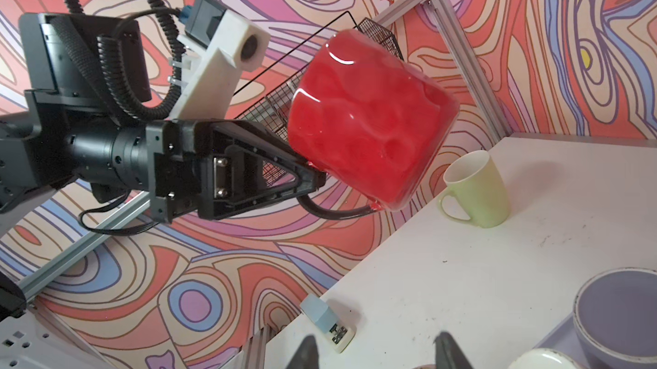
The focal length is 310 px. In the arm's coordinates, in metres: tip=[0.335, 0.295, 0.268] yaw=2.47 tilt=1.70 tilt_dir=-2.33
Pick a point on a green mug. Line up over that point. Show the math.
Green mug: at (475, 189)
Going straight down, the gripper lands: below the picture
Gap right in the picture ≈ 0.093 m
Gap up in the picture ≈ 0.376 m
Picture right, in the arm's axes = (cos(yaw), sin(yaw)) = (cos(2.47), sin(2.47)) = (-0.783, 0.622)
Picture up, in the arm's axes = (-sin(yaw), cos(yaw)) = (-0.622, -0.783)
Move = gap right × picture right + gap up × picture up = 0.093 × (-0.783, 0.622) + 0.376 × (-0.622, -0.783) = (-0.307, -0.237) m
Goal = tip + move = (0.335, 0.295) + (-0.307, -0.237) = (0.028, 0.058) m
Distance to move = √((-0.307)² + (-0.237)²) = 0.388 m
Lined up already (within 0.02 m)? 0.388 ≥ 0.02, so no
